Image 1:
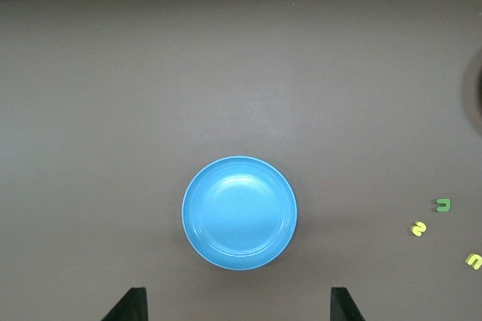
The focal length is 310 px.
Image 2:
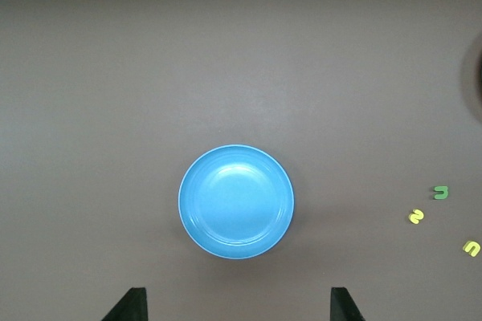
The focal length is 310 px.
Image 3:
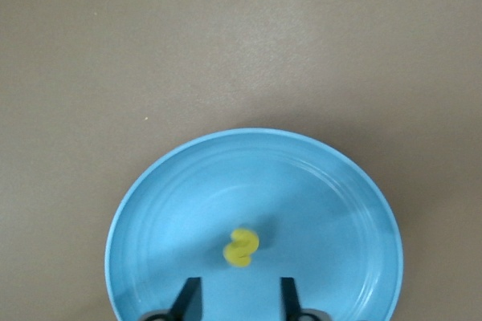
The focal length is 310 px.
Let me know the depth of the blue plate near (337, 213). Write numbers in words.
Twenty-one centimetres
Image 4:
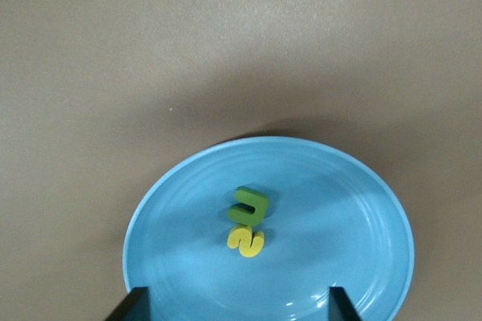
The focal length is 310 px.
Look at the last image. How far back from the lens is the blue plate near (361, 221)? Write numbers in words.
Twenty-two centimetres
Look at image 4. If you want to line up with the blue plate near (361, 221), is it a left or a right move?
Right
